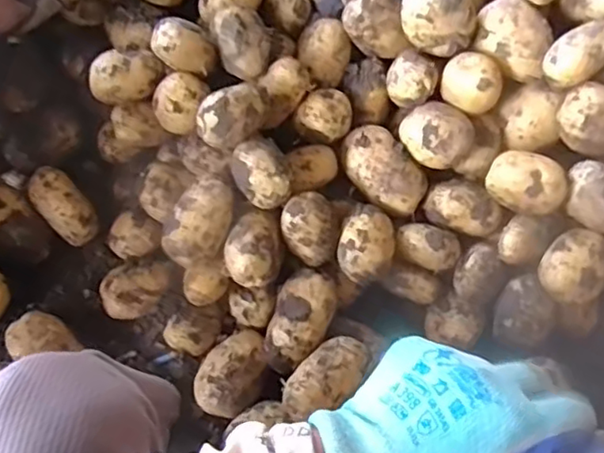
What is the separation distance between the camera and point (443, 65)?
79.5 cm

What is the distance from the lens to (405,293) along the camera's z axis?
0.817 m

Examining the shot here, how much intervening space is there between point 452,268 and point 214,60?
397 millimetres

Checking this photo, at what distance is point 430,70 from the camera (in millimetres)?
781

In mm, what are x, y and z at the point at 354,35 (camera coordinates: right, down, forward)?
(64, -238, 805)

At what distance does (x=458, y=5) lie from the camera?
74.4 cm

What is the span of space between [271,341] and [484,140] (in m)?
0.370

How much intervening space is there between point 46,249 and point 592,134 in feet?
2.306

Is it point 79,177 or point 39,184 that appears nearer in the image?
point 39,184

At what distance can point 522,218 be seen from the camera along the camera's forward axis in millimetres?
764

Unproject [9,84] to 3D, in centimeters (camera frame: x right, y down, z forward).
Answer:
(-41.0, -19.6, 85.8)

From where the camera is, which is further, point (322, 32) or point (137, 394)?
point (322, 32)

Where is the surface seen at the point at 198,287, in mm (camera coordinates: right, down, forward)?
(-132, 78, 762)

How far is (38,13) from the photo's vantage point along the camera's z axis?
0.839 meters

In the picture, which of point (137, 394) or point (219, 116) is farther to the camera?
point (219, 116)

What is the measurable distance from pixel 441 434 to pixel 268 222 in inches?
20.23

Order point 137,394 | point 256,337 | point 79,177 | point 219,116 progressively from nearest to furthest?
1. point 137,394
2. point 219,116
3. point 256,337
4. point 79,177

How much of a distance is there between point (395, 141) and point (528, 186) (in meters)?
0.172

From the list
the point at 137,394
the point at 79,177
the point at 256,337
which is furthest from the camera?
the point at 79,177

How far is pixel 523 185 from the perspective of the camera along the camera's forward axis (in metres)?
0.732

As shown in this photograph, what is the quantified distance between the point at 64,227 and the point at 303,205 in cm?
32.2

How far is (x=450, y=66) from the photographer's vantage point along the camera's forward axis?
78.4cm

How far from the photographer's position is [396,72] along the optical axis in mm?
789
